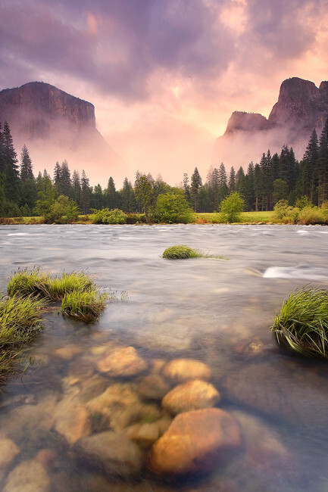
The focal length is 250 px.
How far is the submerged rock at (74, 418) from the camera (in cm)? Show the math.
Edges: (72, 399), (72, 444)
True size ≈ 34.3 cm
Size in pixels = 444 - 399 = 45 px
Distance = focal length × true size / size in pixels = 250 × 34.3 / 45 = 190.6 cm
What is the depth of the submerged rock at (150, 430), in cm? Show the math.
Edges: (124, 432), (171, 421)
True size ≈ 35.5 cm
Size in pixels = √((171 - 124)² + (432 - 421)²) = 48 px
Distance = focal length × true size / size in pixels = 250 × 35.5 / 48 = 184.9 cm
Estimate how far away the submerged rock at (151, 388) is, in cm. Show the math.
Edges: (137, 387), (169, 387)
True size ≈ 29.6 cm
Size in pixels = 169 - 137 = 32 px
Distance = focal length × true size / size in pixels = 250 × 29.6 / 32 = 231.2 cm
